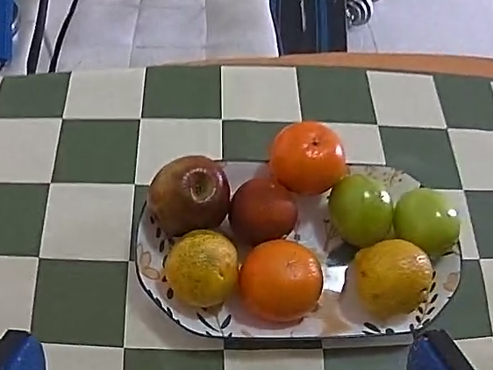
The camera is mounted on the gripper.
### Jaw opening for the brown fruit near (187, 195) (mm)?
64 millimetres

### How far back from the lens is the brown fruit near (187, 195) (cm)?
41 centimetres

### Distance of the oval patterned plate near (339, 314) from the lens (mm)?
425 millimetres

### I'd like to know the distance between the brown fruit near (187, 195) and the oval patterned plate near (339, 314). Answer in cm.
16 centimetres

